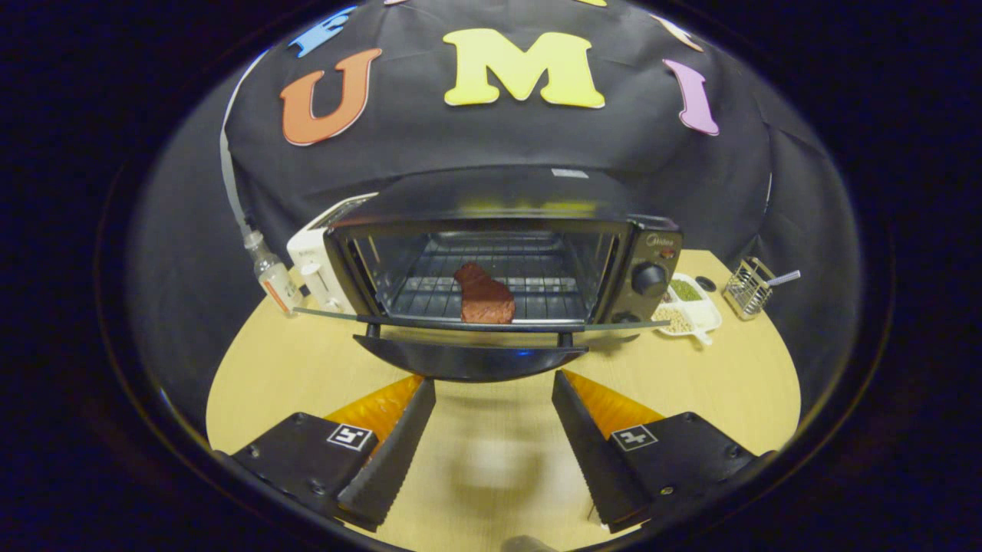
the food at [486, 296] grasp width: 58 mm
